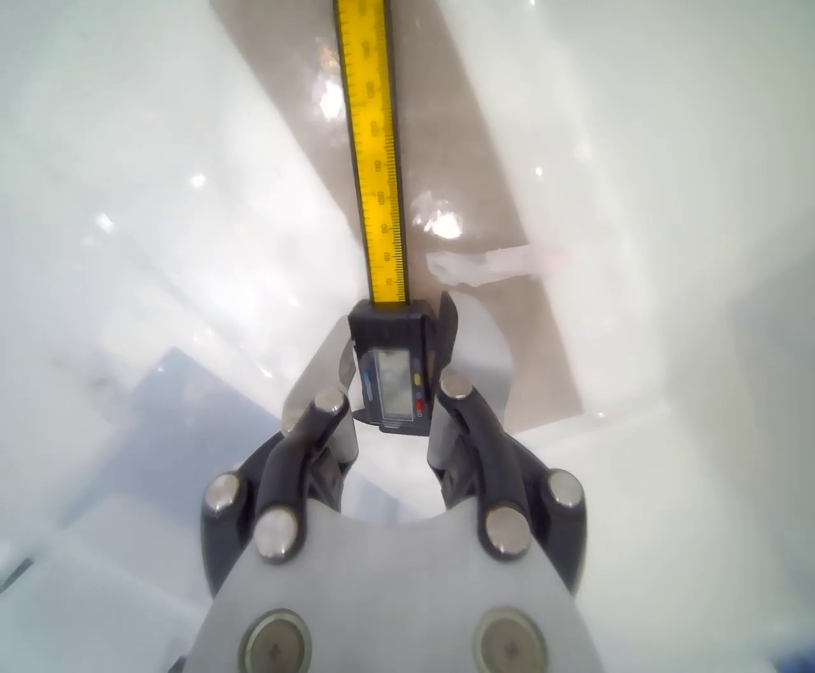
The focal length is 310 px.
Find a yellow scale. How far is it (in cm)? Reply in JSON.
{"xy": [363, 21], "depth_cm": 8.2}
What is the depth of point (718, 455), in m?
0.17
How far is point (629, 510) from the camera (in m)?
0.20
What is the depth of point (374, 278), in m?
0.12
